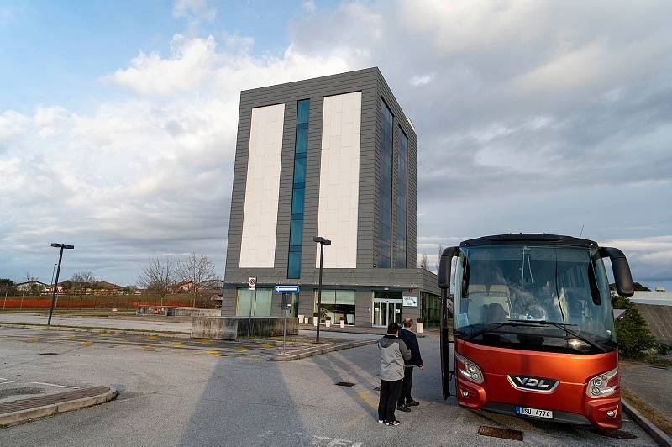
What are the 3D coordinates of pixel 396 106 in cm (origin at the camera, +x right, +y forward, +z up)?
(745, 5106, 1434)

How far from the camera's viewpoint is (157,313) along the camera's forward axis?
5250 cm

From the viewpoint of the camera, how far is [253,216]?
4550 cm

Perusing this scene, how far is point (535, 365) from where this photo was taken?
598cm

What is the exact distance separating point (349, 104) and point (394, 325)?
3949cm

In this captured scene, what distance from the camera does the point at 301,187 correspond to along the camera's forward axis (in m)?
44.2

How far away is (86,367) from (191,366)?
2768 millimetres

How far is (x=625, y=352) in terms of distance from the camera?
20.9 m

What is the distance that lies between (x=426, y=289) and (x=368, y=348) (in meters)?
21.4

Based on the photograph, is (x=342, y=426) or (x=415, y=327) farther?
(x=415, y=327)

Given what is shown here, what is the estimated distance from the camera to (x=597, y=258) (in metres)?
6.77

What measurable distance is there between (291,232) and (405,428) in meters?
37.6

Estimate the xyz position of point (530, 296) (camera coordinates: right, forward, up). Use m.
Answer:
(3.11, 6.67, -1.16)

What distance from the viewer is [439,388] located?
10133mm

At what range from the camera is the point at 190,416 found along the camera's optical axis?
6953 millimetres

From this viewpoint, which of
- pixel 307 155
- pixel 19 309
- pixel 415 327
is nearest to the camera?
pixel 415 327

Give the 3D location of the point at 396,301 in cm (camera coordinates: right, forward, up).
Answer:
(569, 3900, -726)

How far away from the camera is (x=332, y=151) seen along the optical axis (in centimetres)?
4359

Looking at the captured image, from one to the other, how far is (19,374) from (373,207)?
33.0 meters

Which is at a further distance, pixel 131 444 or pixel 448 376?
pixel 448 376

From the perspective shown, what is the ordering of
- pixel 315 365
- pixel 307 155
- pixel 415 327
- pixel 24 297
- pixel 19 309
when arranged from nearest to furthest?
pixel 315 365, pixel 415 327, pixel 307 155, pixel 19 309, pixel 24 297

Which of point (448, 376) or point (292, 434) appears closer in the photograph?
point (292, 434)

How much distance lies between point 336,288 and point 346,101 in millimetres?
19609
